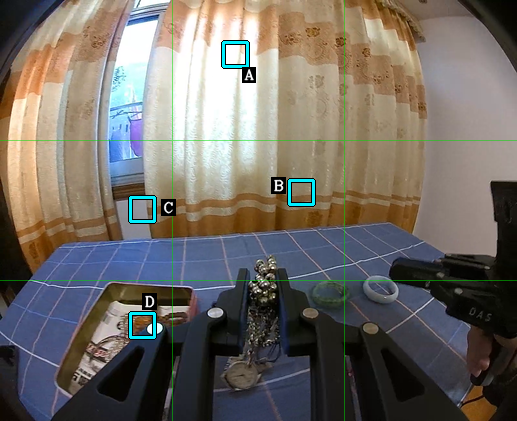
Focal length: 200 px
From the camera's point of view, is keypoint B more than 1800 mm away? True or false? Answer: False
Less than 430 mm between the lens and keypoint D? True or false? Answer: True
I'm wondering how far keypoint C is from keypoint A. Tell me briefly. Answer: It's about 789 mm.
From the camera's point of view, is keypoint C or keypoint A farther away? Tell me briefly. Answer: Keypoint C, it's more distant.
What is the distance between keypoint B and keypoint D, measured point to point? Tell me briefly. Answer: Looks like 825 mm.
